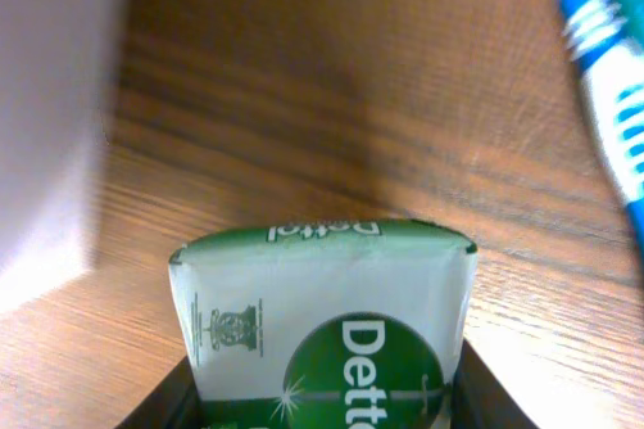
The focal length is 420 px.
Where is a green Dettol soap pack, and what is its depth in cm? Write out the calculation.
Location: (321, 305)
Edges: (182, 332), (461, 332)
Size in the image = 461 − 182 = 279 px
Real size ≈ 4.9 cm
Distance = focal length × real size / size in the image = 420 × 4.9 / 279 = 7.4 cm
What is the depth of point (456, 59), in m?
0.116
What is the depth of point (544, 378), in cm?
13.0
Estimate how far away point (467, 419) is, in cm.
6.3
